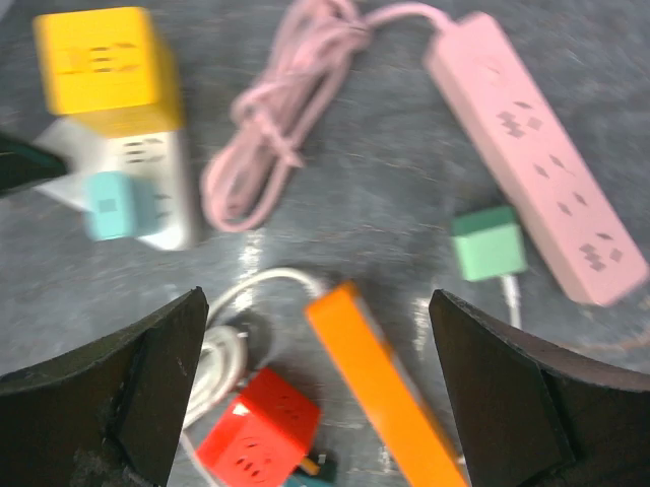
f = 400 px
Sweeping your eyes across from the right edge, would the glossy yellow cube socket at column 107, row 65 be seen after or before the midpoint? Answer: After
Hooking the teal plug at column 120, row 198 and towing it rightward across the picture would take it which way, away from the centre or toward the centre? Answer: Toward the centre
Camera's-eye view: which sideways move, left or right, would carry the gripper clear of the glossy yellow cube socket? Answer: Right
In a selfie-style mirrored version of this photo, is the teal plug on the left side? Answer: No
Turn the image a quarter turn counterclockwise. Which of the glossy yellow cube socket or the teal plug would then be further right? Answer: The teal plug
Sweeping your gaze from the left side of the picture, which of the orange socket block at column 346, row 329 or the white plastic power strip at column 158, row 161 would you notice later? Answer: The orange socket block
